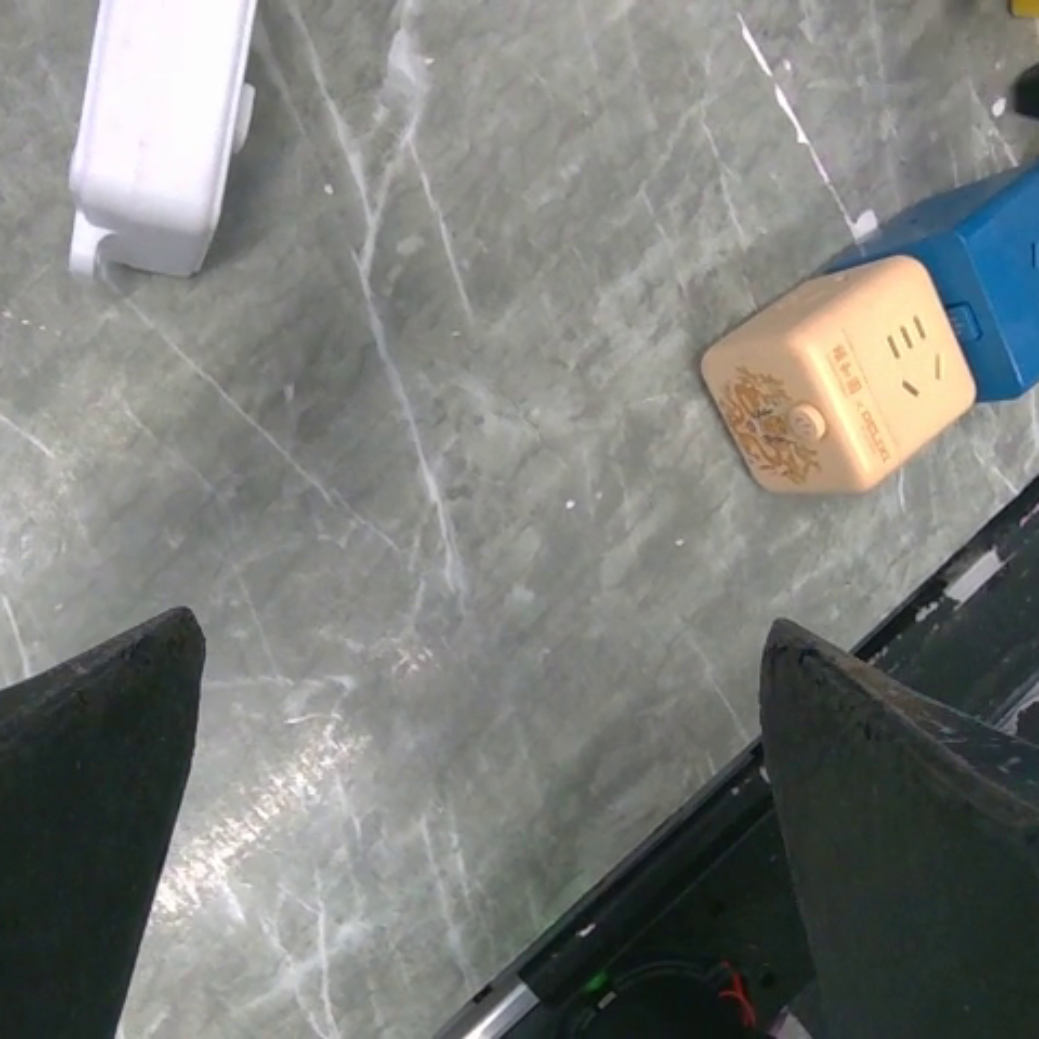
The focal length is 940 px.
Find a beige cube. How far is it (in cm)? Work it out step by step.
Location: (836, 377)
Endpoints: (735, 436), (952, 328)
Apparent size = sqrt((952 - 735)^2 + (436 - 328)^2) = 242 px
Actual size: about 7.5 cm
Depth = focal length * actual size / apparent size = 940 * 7.5 / 242 = 29.1 cm
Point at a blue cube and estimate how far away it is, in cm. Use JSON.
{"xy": [1003, 243], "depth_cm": 28.7}
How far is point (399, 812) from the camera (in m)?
0.309
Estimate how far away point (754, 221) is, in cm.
33.1
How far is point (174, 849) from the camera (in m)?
0.287
